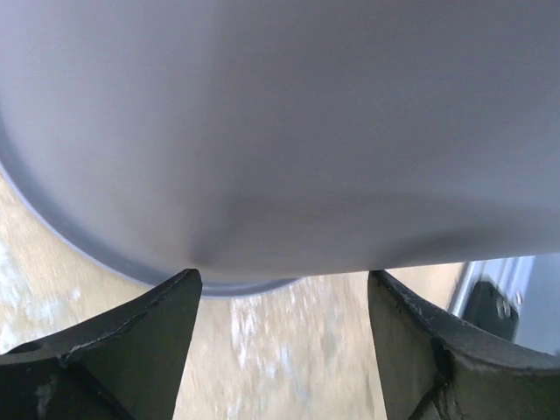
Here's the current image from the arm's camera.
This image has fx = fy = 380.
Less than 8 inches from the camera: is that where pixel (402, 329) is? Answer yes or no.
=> yes
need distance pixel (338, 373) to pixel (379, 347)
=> ~5.8 inches
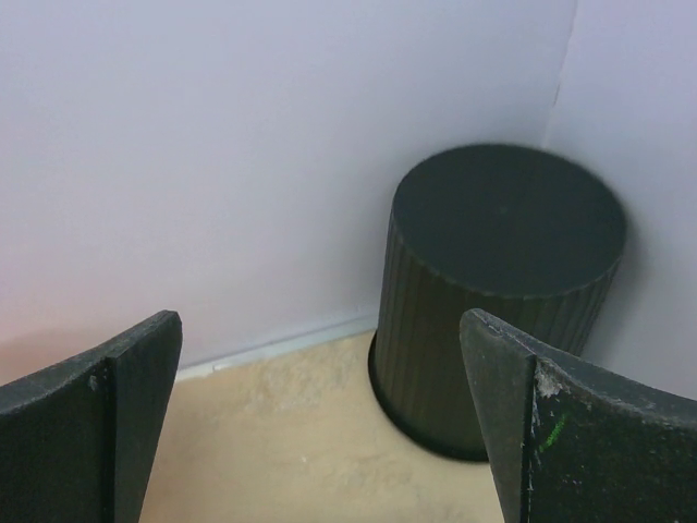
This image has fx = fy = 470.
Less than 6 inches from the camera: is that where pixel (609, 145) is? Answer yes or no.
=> no
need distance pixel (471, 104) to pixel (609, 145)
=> ~4.7 inches
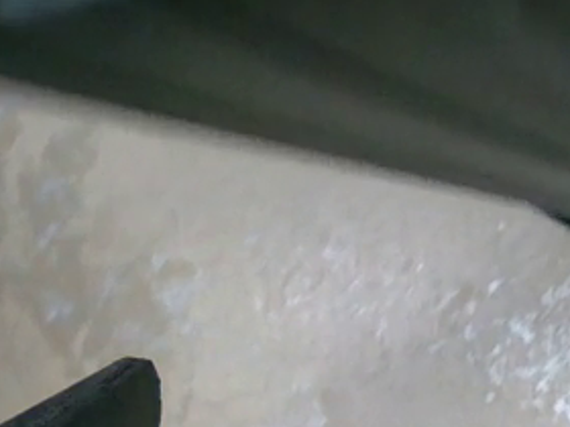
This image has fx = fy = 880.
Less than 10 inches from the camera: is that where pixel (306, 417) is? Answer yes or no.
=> no
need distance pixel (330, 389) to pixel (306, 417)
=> ~0.7 inches
